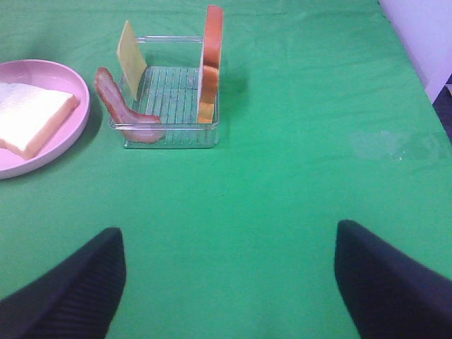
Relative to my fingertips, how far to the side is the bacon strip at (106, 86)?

13.5 centimetres left, roughly.

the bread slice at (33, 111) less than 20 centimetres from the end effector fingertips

No.

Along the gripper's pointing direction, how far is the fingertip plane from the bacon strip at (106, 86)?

Something like 32.3 centimetres.

